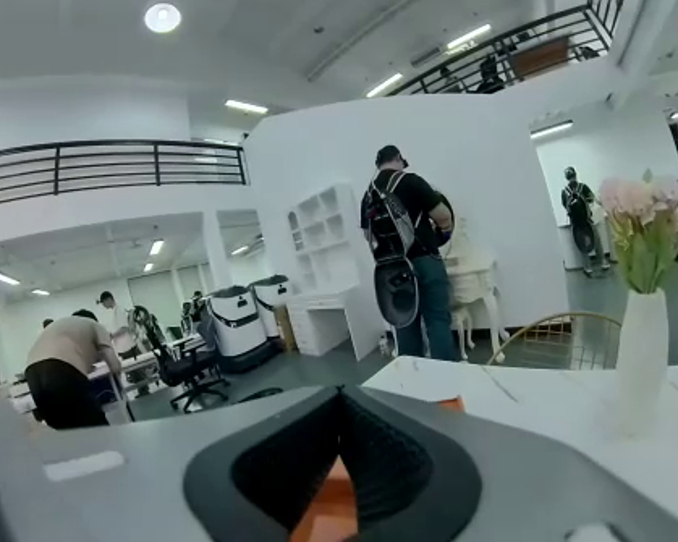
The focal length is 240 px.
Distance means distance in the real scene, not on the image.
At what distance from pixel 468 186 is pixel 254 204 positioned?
3453mm

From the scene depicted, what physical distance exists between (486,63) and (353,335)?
4.36 m

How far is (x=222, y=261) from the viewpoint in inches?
142.45

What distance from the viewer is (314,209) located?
2941 millimetres

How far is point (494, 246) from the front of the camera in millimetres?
1866

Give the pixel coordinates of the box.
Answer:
(326, 505)

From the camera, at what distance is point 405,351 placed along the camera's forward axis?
175.5 centimetres

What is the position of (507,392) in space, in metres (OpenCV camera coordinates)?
(0.319, 0.233, 0.384)

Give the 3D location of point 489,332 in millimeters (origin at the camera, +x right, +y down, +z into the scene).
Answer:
(1369, 565, 1991)

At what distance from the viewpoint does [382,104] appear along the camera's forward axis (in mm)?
2215

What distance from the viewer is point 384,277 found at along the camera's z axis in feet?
5.15

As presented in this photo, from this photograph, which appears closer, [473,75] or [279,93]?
[473,75]

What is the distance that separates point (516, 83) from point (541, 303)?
3009mm

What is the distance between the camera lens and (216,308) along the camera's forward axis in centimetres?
280.5

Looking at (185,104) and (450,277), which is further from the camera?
(185,104)

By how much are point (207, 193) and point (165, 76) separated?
8.298ft

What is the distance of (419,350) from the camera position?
175.6 centimetres

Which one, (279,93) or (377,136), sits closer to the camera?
(377,136)
